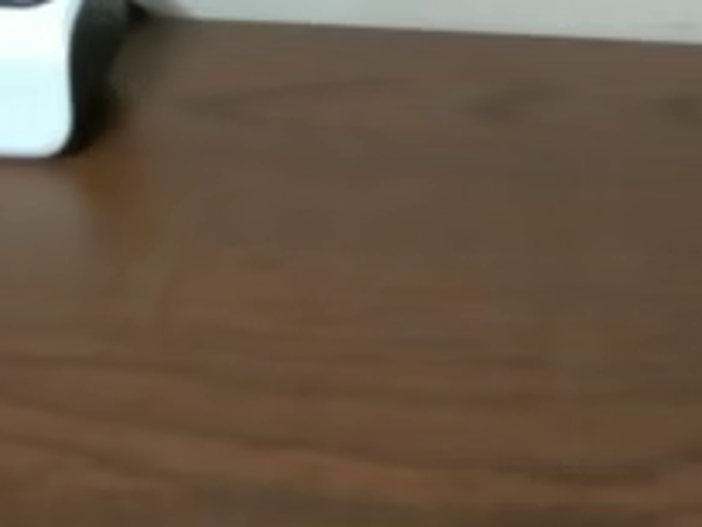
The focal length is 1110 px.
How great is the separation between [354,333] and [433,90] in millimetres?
186

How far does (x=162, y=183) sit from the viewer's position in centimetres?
46.9

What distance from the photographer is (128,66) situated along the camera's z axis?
1.838 feet

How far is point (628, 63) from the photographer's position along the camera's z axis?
1.810 ft

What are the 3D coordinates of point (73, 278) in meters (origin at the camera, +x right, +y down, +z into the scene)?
(-0.102, 0.005, 0.416)

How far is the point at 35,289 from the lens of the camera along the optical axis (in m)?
0.411

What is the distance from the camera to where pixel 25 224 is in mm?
447

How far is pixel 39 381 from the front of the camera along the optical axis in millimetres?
371

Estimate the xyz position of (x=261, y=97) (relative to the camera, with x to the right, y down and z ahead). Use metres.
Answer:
(-0.042, -0.080, 0.532)

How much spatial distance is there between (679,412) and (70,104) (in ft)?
0.905

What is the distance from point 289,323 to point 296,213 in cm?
6.9

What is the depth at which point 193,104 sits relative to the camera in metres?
0.527

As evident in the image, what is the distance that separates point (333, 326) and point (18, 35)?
0.602 feet

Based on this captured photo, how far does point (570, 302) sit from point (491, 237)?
48mm

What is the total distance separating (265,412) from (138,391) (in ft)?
0.141

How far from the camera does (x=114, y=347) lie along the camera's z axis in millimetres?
384

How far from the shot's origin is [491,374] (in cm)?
36.5

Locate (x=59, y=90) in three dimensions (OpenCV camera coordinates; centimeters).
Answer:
(-12.0, -7.2, 46.2)
